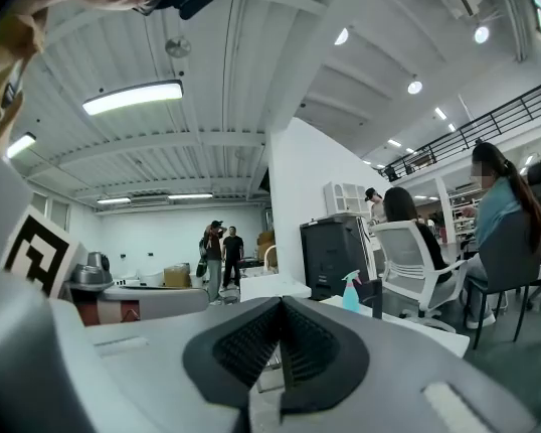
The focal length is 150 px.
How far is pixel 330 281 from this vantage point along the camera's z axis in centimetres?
128.2

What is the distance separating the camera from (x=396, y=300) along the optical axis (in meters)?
0.680

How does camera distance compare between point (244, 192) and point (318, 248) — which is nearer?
point (318, 248)

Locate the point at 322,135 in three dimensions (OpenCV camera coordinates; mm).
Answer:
(1194, -1923, 3222)

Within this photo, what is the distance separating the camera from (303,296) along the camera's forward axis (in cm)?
90.0

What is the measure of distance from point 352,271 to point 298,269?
0.586m

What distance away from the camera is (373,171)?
3.426 meters

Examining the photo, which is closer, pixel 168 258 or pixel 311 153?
pixel 311 153

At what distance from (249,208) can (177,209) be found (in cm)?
235.4

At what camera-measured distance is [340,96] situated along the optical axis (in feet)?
14.068

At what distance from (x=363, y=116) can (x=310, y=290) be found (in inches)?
279.31

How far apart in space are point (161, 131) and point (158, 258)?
157.02 inches

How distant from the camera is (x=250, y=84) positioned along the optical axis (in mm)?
1414

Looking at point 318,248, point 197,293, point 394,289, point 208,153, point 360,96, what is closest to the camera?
point 197,293

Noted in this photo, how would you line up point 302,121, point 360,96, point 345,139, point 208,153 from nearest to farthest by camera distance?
point 208,153 → point 302,121 → point 360,96 → point 345,139

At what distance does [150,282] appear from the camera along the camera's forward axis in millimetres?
3878

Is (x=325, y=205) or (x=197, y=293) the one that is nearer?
(x=197, y=293)

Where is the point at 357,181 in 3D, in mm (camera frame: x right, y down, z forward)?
(1988, -816, 3131)

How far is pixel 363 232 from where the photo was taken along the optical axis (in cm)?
137.9

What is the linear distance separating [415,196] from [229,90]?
6858 mm

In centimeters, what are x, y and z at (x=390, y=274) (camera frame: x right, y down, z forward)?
(84.8, 40.8, 84.6)

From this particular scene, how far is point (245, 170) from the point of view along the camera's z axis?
11.723 ft

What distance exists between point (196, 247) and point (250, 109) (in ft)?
13.541
